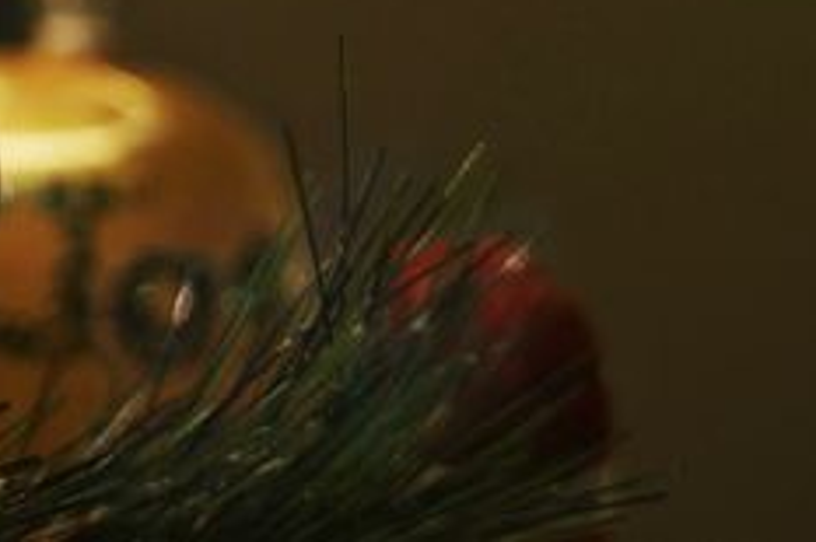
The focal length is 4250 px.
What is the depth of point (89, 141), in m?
0.646
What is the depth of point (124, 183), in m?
0.636
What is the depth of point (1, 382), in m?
0.575
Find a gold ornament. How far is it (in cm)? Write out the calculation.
Location: (103, 243)
Edges: (15, 445), (183, 82)
Size in pixels = √((183 - 15)² + (445 - 82)²) = 400 px
Physical size ≈ 5.9 cm
Depth = focal length × physical size / size in pixels = 4250 × 5.9 / 400 = 62.7 cm
